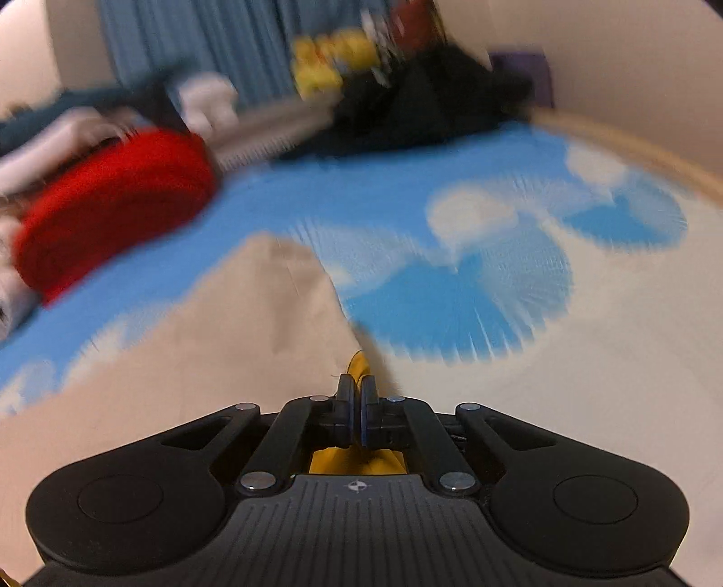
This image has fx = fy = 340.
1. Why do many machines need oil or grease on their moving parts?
It reduces friction, so the parts move smoothly and wear out more slowly.
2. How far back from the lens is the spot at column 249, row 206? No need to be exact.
680 mm.
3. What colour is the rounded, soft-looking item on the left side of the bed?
It is red.
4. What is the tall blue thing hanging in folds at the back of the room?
A curtain
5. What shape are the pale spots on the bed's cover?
Roughly round
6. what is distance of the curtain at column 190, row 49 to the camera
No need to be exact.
1249 mm.
